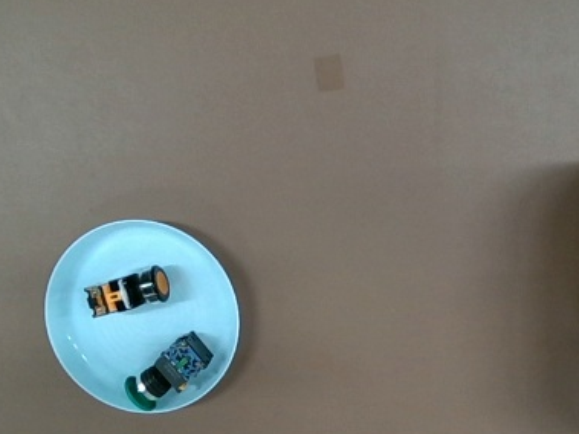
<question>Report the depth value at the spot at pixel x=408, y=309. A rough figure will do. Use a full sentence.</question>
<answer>The spot at pixel x=408, y=309 is at a depth of 54 cm.</answer>
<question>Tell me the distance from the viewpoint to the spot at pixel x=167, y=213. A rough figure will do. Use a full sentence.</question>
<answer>The depth of the spot at pixel x=167, y=213 is 56 cm.</answer>
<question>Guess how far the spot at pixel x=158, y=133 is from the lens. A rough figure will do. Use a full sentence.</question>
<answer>The spot at pixel x=158, y=133 appears at a camera distance of 55 cm.</answer>
